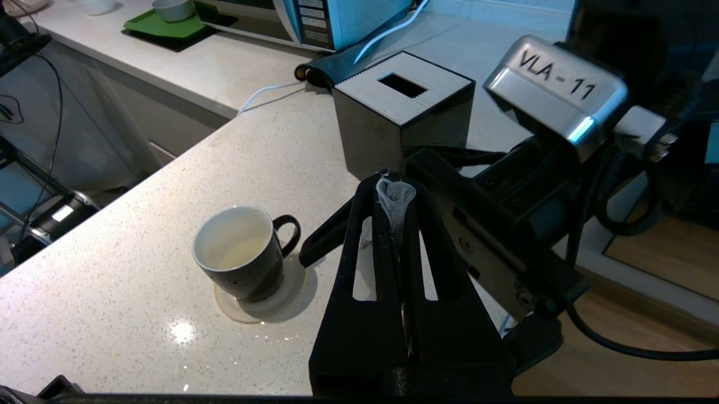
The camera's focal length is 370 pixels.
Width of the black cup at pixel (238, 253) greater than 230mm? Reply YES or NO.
NO
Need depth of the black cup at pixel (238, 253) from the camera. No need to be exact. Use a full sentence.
The range from the camera to the black cup at pixel (238, 253) is 41cm.
